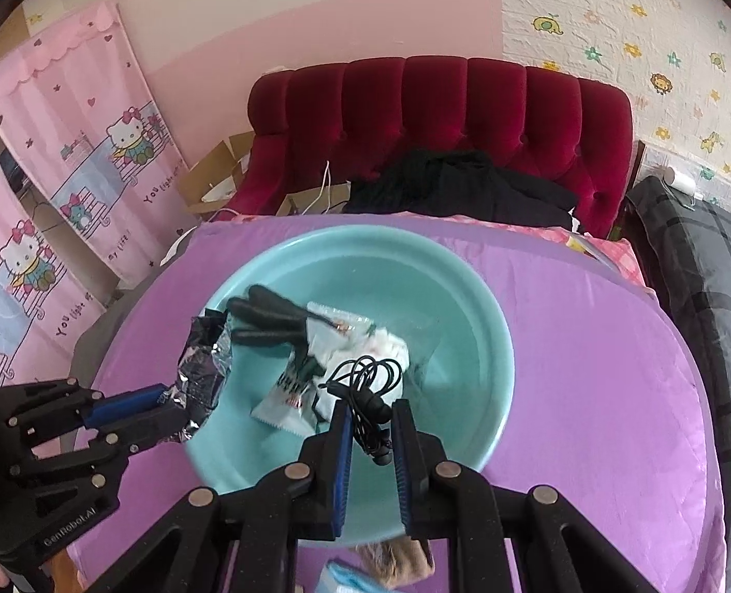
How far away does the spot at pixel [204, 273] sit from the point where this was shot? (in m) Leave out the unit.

0.438

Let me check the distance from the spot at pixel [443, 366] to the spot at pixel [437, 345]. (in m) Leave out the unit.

0.021

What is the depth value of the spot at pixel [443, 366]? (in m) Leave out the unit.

0.289

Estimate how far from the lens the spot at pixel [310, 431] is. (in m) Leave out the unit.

0.262

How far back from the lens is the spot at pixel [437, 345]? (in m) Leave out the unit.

0.293

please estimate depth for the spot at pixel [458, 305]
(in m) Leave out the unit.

0.259

